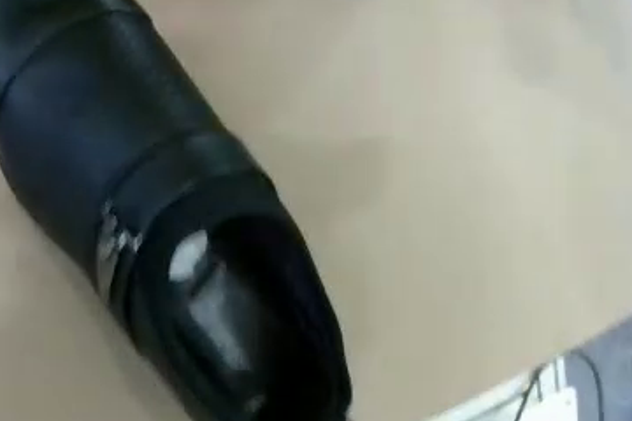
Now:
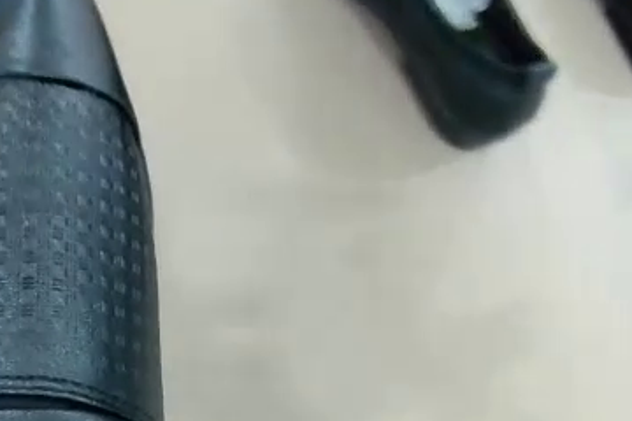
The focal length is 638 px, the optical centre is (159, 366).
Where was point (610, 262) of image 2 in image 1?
[490, 132]
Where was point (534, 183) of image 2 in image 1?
[414, 24]
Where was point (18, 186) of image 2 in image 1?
moved
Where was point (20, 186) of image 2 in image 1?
moved
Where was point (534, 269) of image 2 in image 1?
[399, 113]
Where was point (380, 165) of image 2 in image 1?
out of view
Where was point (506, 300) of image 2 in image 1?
[360, 139]
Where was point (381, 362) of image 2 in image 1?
hidden
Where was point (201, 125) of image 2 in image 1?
out of view
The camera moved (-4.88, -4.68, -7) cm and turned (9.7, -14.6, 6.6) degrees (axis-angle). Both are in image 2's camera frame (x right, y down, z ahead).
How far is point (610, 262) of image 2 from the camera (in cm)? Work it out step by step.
In image 1: (490, 132)
Lens distortion: too large to triangulate
Depth ≈ 38.9 cm
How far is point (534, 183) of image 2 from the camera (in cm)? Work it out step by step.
In image 1: (414, 24)
Lens distortion: too large to triangulate
Depth ≈ 38.6 cm
